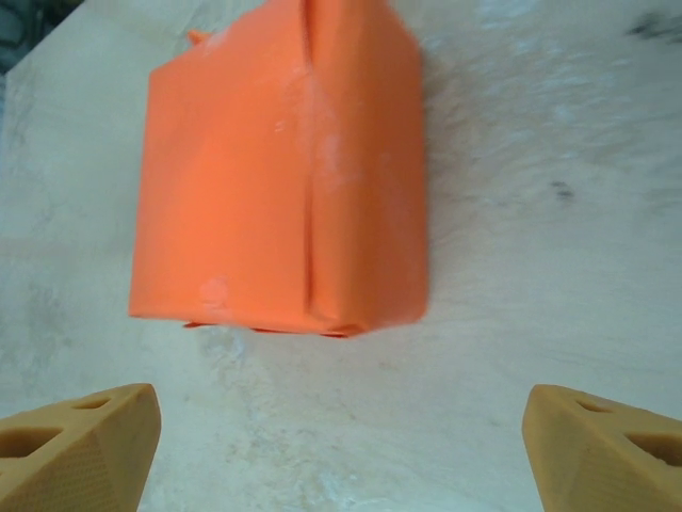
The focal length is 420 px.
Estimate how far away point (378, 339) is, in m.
0.225
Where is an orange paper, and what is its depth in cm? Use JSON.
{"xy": [282, 212], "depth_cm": 16.7}
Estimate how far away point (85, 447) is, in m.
0.070
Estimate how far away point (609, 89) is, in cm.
17.4
